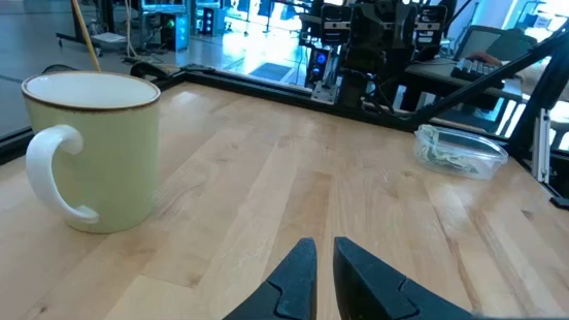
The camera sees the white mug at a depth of 253 millimetres.
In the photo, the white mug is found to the left of the gripper.
